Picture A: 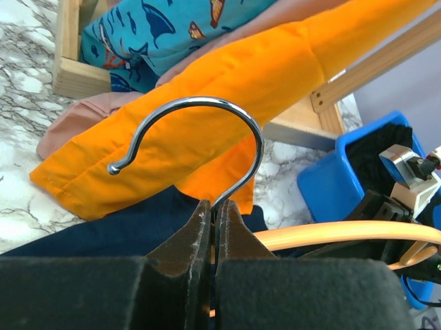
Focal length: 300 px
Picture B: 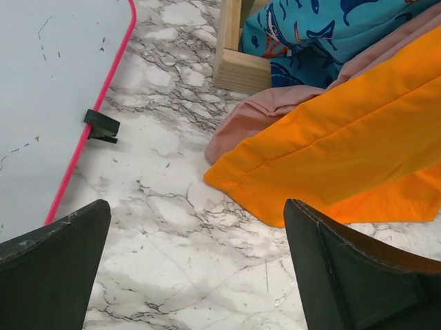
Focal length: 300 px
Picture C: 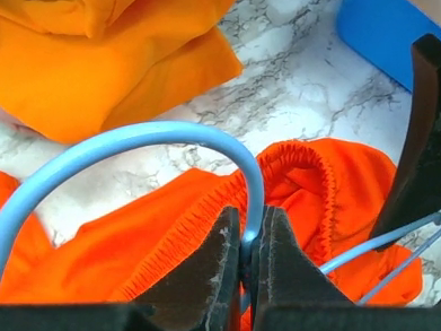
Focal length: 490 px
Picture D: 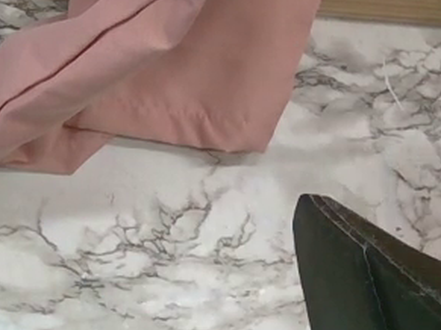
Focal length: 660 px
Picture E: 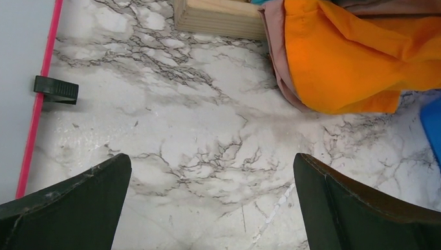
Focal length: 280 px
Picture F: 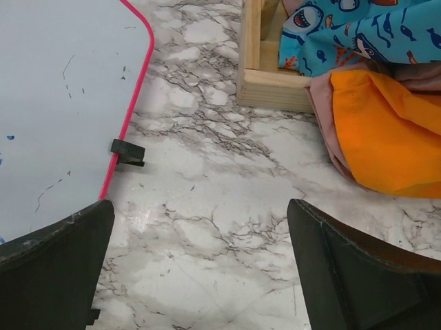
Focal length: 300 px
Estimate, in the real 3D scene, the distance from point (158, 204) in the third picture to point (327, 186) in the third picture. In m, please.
0.126 m
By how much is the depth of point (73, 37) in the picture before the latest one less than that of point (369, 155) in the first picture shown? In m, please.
0.361 m
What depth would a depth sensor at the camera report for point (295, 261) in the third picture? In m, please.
0.098 m
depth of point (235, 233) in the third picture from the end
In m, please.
0.369 m
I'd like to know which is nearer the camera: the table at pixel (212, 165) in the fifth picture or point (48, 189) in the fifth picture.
Point (48, 189) in the fifth picture
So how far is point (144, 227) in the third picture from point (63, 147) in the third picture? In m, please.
0.097 m
